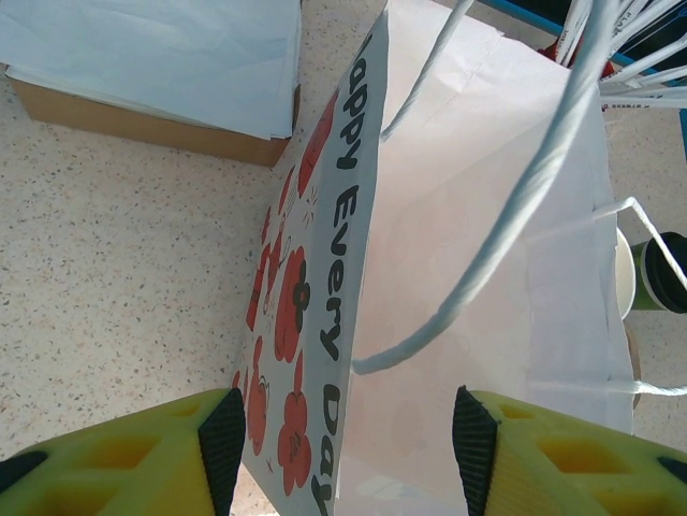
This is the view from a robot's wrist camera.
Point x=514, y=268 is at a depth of twenty-three centimetres.
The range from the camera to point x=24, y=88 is thirty centimetres.
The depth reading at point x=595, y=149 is nineteen centimetres.
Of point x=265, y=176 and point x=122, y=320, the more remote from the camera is point x=265, y=176.
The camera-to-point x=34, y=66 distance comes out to twenty-nine centimetres.
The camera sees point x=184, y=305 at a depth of thirty-five centimetres.
